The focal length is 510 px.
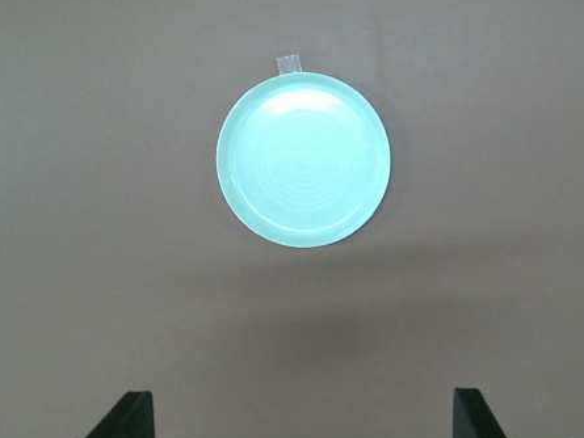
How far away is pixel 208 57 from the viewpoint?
0.550m

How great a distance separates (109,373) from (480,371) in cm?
42.6

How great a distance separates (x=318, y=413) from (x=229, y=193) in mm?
272

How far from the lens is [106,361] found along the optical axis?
1.995ft

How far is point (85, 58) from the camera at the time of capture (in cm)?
56.5

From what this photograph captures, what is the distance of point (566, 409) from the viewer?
1.810ft

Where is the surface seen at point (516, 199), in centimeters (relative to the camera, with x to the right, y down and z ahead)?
(24.3, -2.1, 53.1)

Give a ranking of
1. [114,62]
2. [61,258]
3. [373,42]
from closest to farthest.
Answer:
[373,42]
[114,62]
[61,258]

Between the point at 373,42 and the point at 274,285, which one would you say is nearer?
the point at 373,42

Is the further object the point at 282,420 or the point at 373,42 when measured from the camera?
the point at 282,420

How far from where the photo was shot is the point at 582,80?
506 mm

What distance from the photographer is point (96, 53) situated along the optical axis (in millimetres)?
563

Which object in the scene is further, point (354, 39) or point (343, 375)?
point (343, 375)

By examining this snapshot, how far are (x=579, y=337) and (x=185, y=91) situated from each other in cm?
51.2

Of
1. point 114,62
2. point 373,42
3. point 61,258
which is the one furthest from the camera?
point 61,258

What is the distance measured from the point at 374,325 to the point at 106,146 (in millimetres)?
357

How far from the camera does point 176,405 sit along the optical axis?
605 mm

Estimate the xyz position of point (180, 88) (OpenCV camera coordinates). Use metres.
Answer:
(-0.119, -0.141, 0.557)

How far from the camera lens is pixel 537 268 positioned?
0.537 meters

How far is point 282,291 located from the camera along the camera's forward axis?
22.60 inches

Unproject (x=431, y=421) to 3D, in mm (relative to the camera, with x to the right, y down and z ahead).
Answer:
(159, 232, 572)

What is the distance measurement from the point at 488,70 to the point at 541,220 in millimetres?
172

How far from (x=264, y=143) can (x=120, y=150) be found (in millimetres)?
160
